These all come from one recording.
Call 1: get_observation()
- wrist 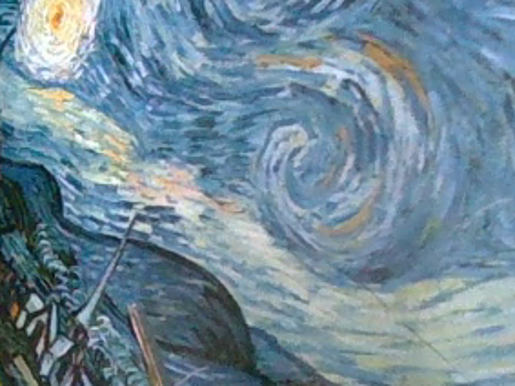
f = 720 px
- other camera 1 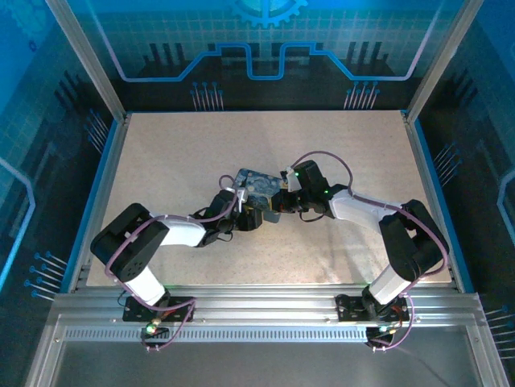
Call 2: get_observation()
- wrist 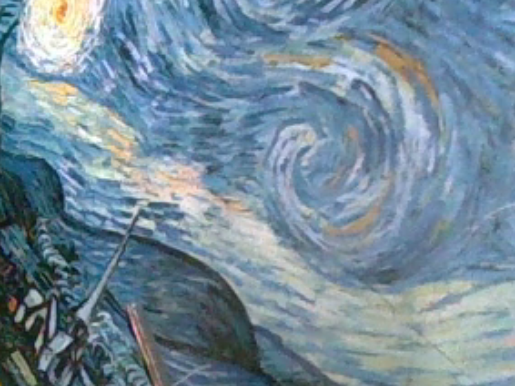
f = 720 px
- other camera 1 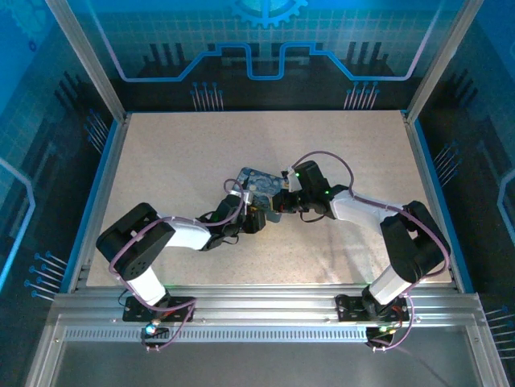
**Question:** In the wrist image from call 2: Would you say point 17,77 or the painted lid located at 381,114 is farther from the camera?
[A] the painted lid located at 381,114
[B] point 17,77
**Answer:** B

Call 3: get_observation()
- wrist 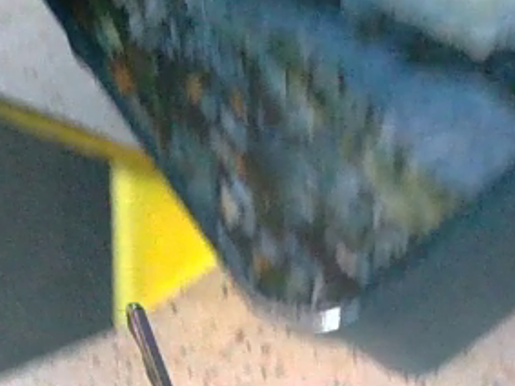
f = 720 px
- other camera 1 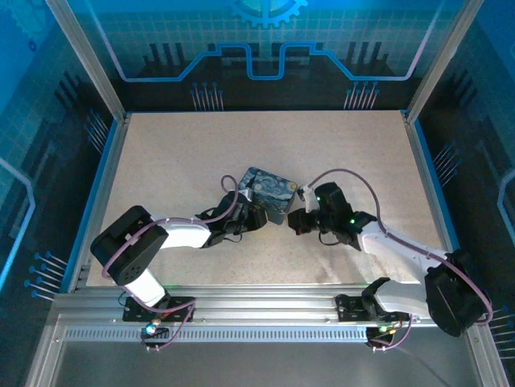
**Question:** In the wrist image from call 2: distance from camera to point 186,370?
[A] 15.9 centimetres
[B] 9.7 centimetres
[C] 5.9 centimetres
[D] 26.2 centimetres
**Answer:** B

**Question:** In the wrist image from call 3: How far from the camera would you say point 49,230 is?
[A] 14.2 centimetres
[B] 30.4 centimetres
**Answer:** A

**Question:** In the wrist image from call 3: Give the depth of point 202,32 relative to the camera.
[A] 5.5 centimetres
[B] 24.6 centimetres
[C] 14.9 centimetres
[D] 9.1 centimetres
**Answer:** C

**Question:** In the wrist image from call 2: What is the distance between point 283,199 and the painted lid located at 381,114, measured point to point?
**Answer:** 1.6 centimetres

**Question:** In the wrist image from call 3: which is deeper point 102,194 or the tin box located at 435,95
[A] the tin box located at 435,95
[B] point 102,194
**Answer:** B

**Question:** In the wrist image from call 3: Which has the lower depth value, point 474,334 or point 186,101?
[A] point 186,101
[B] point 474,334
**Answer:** A

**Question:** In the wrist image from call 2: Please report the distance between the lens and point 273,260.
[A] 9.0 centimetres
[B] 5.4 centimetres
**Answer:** A

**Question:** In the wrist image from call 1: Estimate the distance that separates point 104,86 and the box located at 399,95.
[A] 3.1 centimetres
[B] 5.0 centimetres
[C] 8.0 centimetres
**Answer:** B

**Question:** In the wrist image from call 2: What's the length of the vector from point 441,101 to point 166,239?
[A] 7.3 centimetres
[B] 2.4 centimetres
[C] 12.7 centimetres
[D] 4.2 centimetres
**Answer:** D

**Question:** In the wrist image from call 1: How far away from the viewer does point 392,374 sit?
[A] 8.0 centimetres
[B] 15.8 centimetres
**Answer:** A

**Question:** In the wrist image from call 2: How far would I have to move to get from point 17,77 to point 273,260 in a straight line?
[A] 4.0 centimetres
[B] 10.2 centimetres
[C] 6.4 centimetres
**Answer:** C

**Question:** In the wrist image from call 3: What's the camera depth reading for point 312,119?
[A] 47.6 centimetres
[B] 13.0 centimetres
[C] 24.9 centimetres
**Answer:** B

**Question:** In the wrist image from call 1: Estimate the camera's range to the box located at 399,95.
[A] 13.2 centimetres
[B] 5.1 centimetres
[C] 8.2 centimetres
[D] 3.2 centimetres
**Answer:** C

